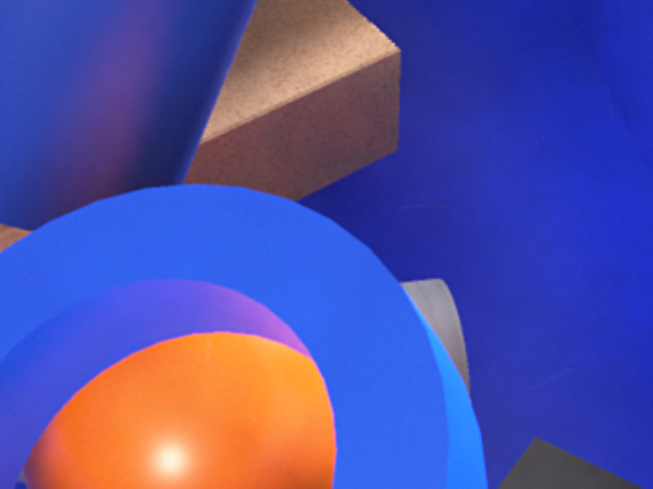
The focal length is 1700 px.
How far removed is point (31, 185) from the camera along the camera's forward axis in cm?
38.7

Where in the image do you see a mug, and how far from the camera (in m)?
(55, 15), 0.363 m

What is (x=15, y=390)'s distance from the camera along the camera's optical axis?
0.321m

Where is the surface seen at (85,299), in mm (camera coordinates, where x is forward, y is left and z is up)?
(314, 44, -10)

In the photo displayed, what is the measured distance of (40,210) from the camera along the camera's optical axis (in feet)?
1.284

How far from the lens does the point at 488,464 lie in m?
0.450

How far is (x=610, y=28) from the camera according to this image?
563 millimetres

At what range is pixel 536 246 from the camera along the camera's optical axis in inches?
20.21

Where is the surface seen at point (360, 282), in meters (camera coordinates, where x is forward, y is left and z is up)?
(0.295, -0.006, -0.007)

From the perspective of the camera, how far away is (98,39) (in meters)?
0.367

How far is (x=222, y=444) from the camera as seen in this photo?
13.03 inches
